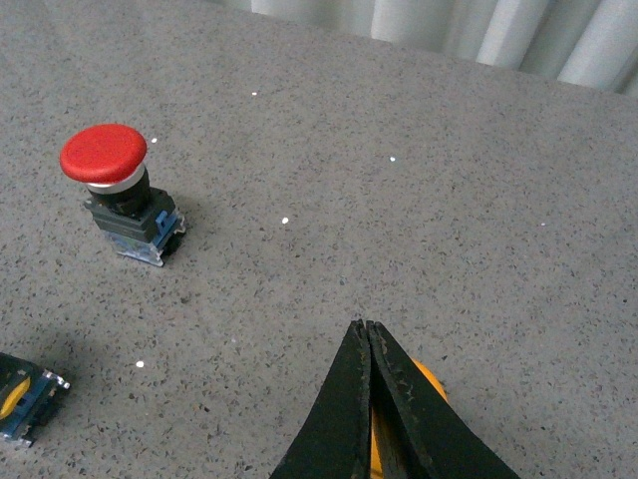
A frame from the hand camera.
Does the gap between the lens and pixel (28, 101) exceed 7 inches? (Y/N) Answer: Y.
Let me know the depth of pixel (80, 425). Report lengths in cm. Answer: 18.7 centimetres.
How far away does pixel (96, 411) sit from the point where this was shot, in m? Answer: 0.191 metres.
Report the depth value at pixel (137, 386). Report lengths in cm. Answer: 19.9 centimetres.
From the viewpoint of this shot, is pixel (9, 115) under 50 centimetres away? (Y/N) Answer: Y.
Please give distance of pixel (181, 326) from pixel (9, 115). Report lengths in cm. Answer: 25.4 centimetres.
